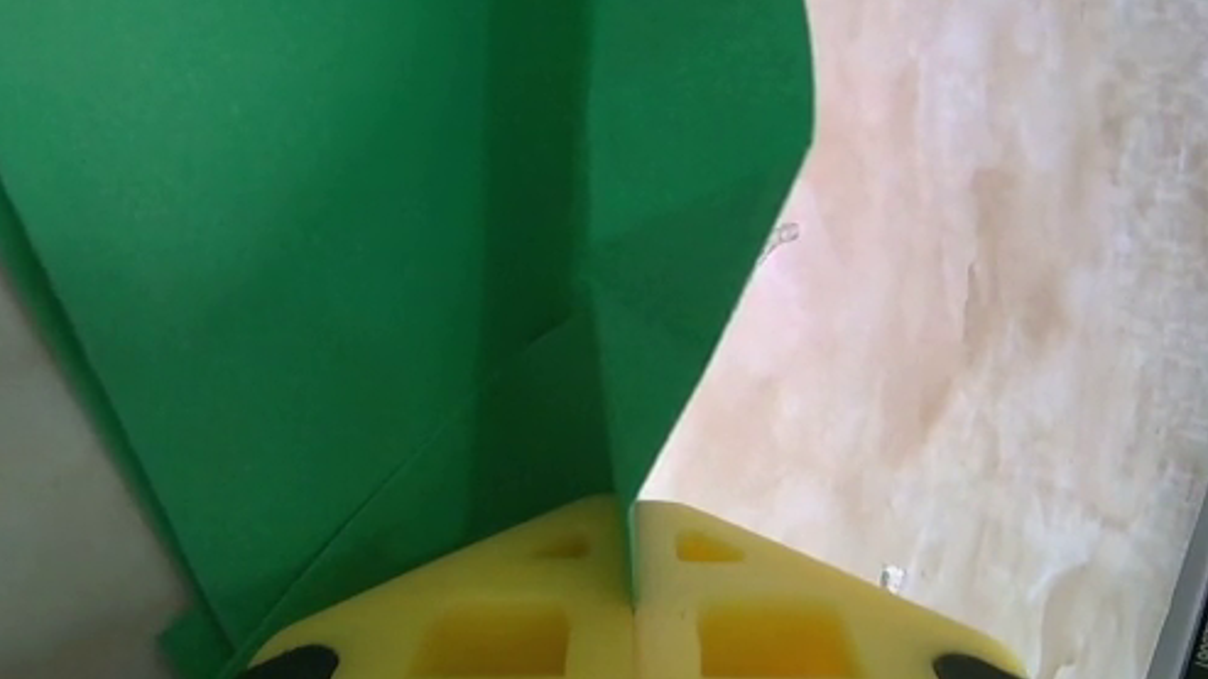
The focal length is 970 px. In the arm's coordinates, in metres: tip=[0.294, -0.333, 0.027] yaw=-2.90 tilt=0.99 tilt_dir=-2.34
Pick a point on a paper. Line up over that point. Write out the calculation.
Paper: at (302, 42)
Spot straight below the gripper: (554, 525)
Offset right in the picture ≈ -0.030 m
Offset up in the picture ≈ 0.046 m
Picture right, in the arm's axes = (cos(yaw), sin(yaw)) = (cos(-2.90), sin(-2.90)) = (-0.971, -0.239)
Picture up, in the arm's axes = (-sin(yaw), cos(yaw)) = (0.239, -0.971)
Move = offset right × picture right + offset up × picture up = -0.030 × (-0.971, -0.239) + 0.046 × (0.239, -0.971) = (0.040, -0.037) m
New position = tip + move = (0.294, -0.333) + (0.040, -0.037) = (0.334, -0.370) m
Distance to move = √(0.040² + (-0.037)²) = 0.054 m
Already lined up (within 0.02 m)? 0.054 ≥ 0.02, so no
